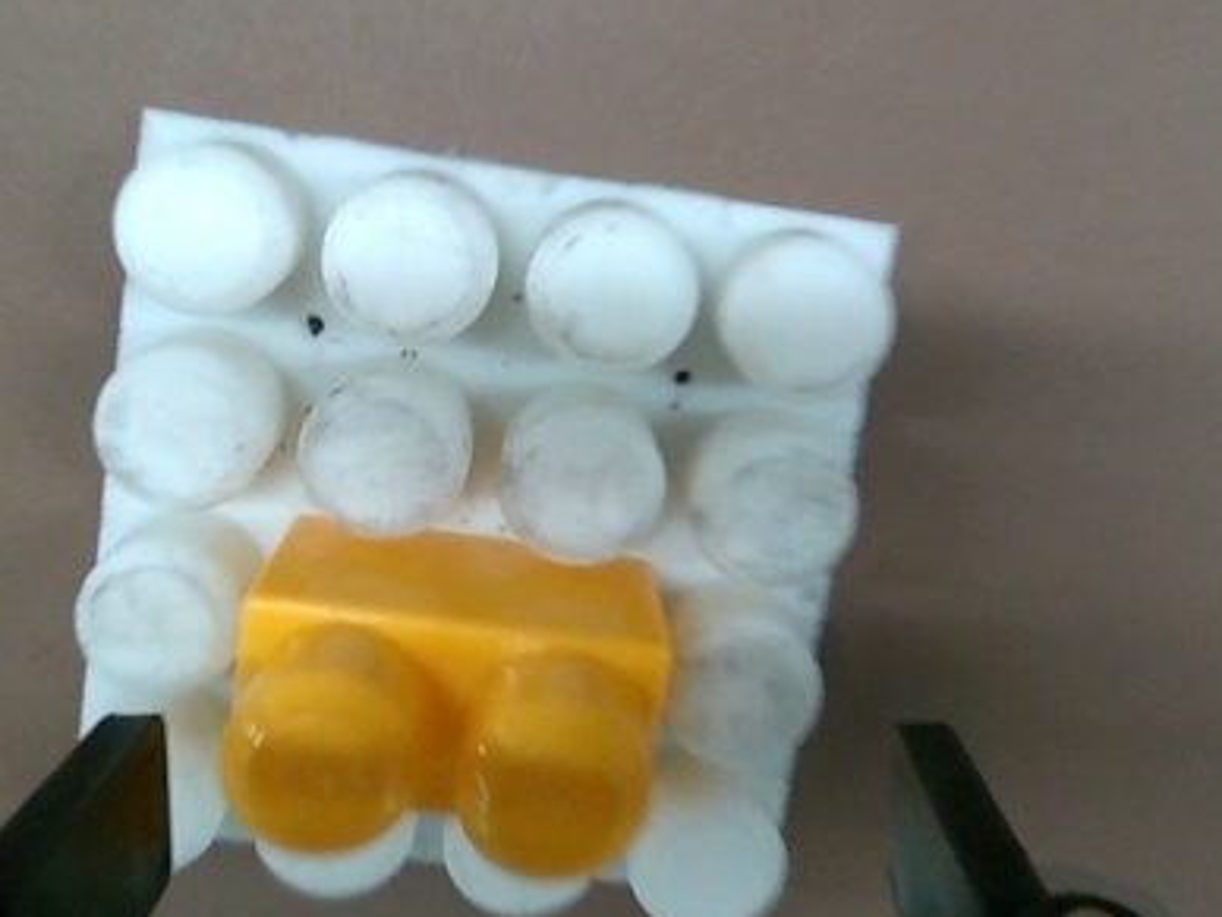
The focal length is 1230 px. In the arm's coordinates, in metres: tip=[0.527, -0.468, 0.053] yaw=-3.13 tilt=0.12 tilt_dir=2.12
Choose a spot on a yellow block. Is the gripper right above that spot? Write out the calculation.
Yellow block: at (470, 679)
Where the gripper would land: (534, 746)
Error right in the image ~ -0.009 m
Error up in the image ~ 0.005 m
Image right, in the arm's axes = (cos(yaw), sin(yaw)) = (cos(-3.13), sin(-3.13)) = (-1.000, -0.012)
Image up, in the arm's axes = (-sin(yaw), cos(yaw)) = (0.012, -1.000)
Move = error right * image right + error up * image up = -0.009 * (-1.000, -0.012) + 0.005 * (0.012, -1.000) = (0.009, -0.005) m
Goal = tip + move = (0.527, -0.468) + (0.009, -0.005) = (0.536, -0.473) m
Distance to move = sqrt(0.009**2 + (-0.005)**2) = 0.010 m
Lined up (within 0.02 m)? 0.010 < 0.02, so yes
